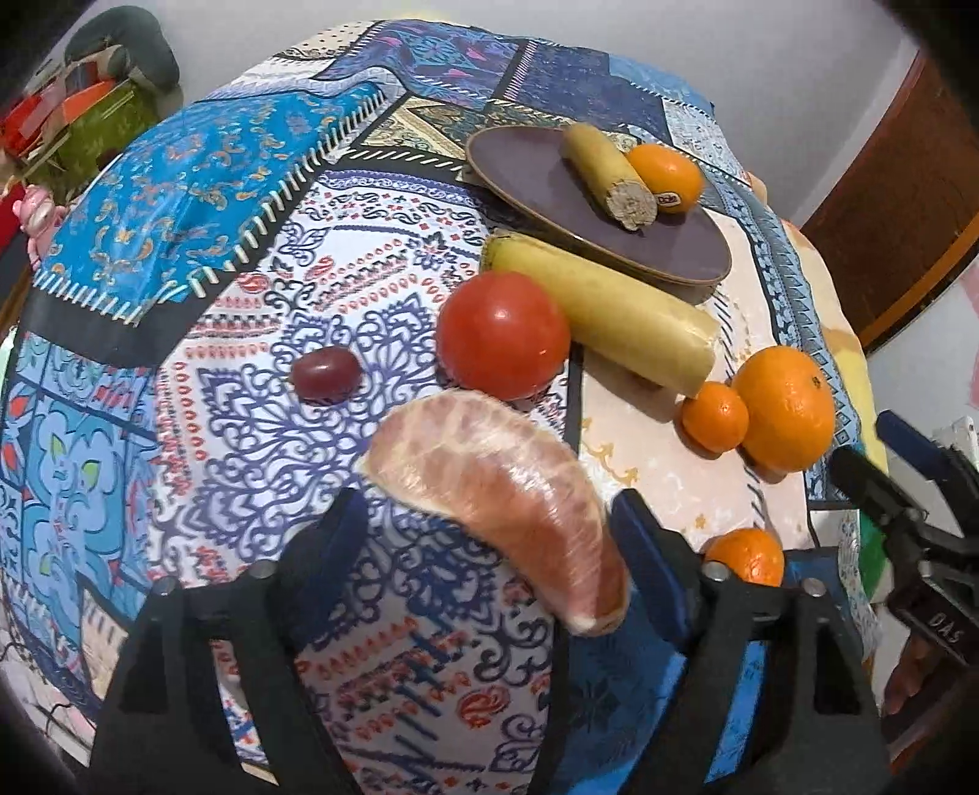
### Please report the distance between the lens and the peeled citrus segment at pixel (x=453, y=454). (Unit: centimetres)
11.8 centimetres

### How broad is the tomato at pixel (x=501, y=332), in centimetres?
4.6 centimetres

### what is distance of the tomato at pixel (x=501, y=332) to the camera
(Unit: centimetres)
12.1 centimetres

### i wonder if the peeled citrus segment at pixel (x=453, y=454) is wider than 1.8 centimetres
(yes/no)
yes

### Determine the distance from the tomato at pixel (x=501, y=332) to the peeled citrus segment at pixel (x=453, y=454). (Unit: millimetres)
42 millimetres

